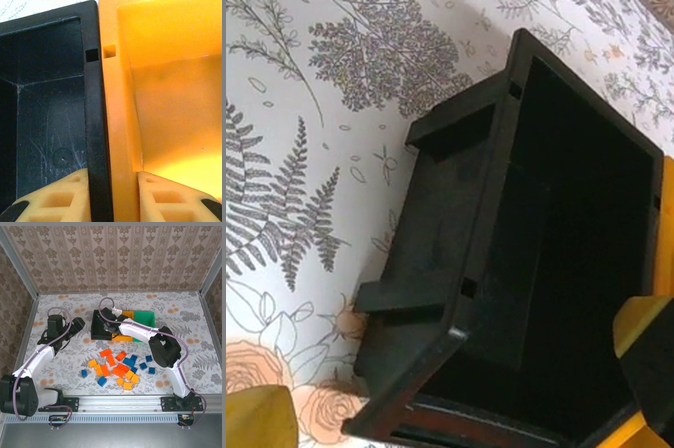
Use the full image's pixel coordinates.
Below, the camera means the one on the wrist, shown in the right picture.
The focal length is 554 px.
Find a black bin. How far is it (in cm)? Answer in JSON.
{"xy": [526, 277], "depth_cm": 31.6}
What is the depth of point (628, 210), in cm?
29.4
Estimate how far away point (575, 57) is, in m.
0.414
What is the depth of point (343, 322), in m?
0.247
